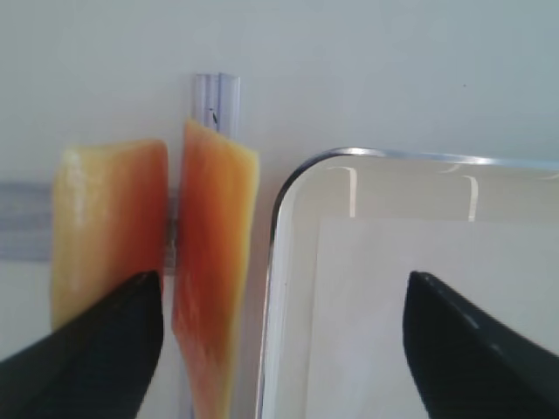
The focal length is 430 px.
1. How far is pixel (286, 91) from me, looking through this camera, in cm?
18.2 cm
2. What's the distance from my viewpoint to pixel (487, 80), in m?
0.184 m
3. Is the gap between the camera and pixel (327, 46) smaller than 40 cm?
Yep
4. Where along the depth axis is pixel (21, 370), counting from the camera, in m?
0.070 m
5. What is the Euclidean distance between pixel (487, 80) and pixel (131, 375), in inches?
6.9 in
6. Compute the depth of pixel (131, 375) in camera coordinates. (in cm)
9.8 cm
